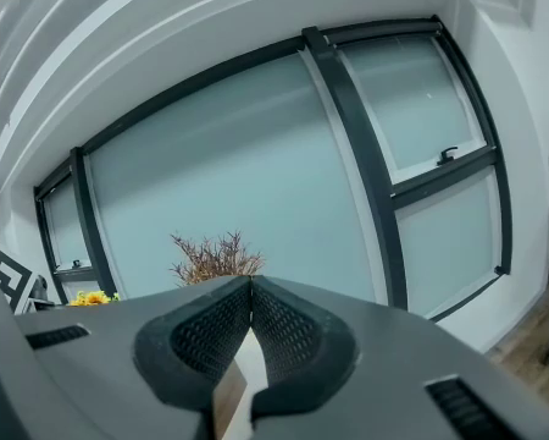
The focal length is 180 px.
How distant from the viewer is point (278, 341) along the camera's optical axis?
0.301ft

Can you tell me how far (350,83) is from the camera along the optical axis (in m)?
0.654

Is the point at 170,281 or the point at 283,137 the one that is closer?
the point at 283,137

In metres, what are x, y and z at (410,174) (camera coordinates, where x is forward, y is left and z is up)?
(0.778, -0.662, 0.195)

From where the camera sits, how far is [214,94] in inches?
30.15

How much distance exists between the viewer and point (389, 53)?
66.3 centimetres

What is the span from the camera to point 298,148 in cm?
79.3

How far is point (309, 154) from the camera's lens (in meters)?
0.795

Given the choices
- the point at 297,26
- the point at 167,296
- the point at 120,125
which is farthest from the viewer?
the point at 120,125

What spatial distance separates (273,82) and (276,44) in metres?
0.204

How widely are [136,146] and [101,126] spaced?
0.921 ft

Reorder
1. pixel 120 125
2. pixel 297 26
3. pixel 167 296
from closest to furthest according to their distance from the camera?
pixel 167 296
pixel 297 26
pixel 120 125

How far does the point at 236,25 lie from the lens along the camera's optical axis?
48.0 centimetres

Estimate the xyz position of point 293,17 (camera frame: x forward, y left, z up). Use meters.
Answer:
(0.513, -0.111, 0.857)

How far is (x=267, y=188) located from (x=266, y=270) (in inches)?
15.49

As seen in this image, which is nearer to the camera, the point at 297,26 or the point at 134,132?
the point at 297,26

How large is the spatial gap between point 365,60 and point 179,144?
1.065 metres

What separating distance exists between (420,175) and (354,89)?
19.45 inches

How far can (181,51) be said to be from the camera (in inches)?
20.41

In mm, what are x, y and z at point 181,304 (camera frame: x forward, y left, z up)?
(74, 40, -39)

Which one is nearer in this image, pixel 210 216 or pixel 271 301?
pixel 271 301

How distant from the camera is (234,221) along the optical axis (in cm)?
86.9

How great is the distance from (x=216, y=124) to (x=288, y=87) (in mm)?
399
